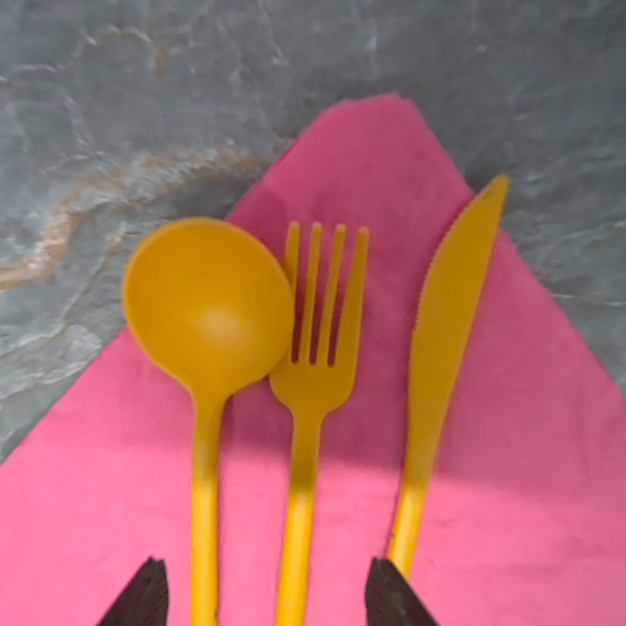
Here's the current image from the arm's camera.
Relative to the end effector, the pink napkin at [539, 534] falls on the right.
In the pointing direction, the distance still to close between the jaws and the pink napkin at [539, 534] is 23 mm.
